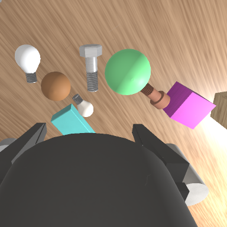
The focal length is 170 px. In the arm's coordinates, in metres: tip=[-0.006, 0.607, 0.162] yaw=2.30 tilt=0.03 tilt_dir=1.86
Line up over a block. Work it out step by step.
Block: at (70, 121)
Going straight down, the gripper lands at: (87, 80)
Gap right in the picture ~ -0.026 m
Gap up in the picture ~ -0.059 m
Picture right, in the arm's axes = (cos(yaw), sin(yaw)) = (cos(2.30), sin(2.30)) = (-0.666, 0.746)
Picture up, in the arm's axes = (-sin(yaw), cos(yaw)) = (-0.746, -0.666)
Move = gap right * picture right + gap up * picture up = -0.026 * (-0.666, 0.746) + (-0.059) * (-0.746, -0.666) = (0.061, 0.020) m
Goal = tip + move = (-0.006, 0.607) + (0.061, 0.020) = (0.055, 0.627) m
Distance to move = sqrt(0.061**2 + 0.020**2) = 0.064 m
Lined up to begin with (within 0.02 m)? 0.064 >= 0.02, so no
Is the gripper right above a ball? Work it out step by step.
Ball: at (55, 86)
Going straight down, the gripper lands at: (87, 80)
Gap right in the picture ~ -0.041 m
Gap up in the picture ~ 0.004 m
Picture right, in the arm's axes = (cos(yaw), sin(yaw)) = (cos(2.30), sin(2.30)) = (-0.666, 0.746)
Picture up, in the arm's axes = (-sin(yaw), cos(yaw)) = (-0.746, -0.666)
Move = gap right * picture right + gap up * picture up = -0.041 * (-0.666, 0.746) + 0.004 * (-0.746, -0.666) = (0.024, -0.033) m
Goal = tip + move = (-0.006, 0.607) + (0.024, -0.033) = (0.018, 0.574) m
Distance to move = sqrt(0.024**2 + (-0.033)**2) = 0.041 m
Lined up (within 0.02 m)? 0.041 >= 0.02, so no
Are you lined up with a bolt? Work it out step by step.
Bolt: at (91, 64)
Going straight down, the gripper lands at: (87, 80)
Gap right in the picture ~ 0.004 m
Gap up in the picture ~ 0.027 m
Picture right, in the arm's axes = (cos(yaw), sin(yaw)) = (cos(2.30), sin(2.30)) = (-0.666, 0.746)
Picture up, in the arm's axes = (-sin(yaw), cos(yaw)) = (-0.746, -0.666)
Move = gap right * picture right + gap up * picture up = 0.004 * (-0.666, 0.746) + 0.027 * (-0.746, -0.666) = (-0.023, -0.015) m
Goal = tip + move = (-0.006, 0.607) + (-0.023, -0.015) = (-0.029, 0.592) m
Distance to move = sqrt((-0.023)**2 + (-0.015)**2) = 0.027 m
Lined up (within 0.02 m)? 0.027 >= 0.02, so no
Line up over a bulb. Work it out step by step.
Bulb: at (83, 106)
Going straight down, the gripper lands at: (87, 80)
Gap right in the picture ~ -0.007 m
Gap up in the picture ~ -0.033 m
Picture right, in the arm's axes = (cos(yaw), sin(yaw)) = (cos(2.30), sin(2.30)) = (-0.666, 0.746)
Picture up, in the arm's axes = (-sin(yaw), cos(yaw)) = (-0.746, -0.666)
Move = gap right * picture right + gap up * picture up = -0.007 * (-0.666, 0.746) + (-0.033) * (-0.746, -0.666) = (0.029, 0.017) m
Goal = tip + move = (-0.006, 0.607) + (0.029, 0.017) = (0.023, 0.624) m
Distance to move = sqrt(0.029**2 + 0.017**2) = 0.034 m
Lined up to begin with (within 0.02 m)? 0.034 >= 0.02, so no
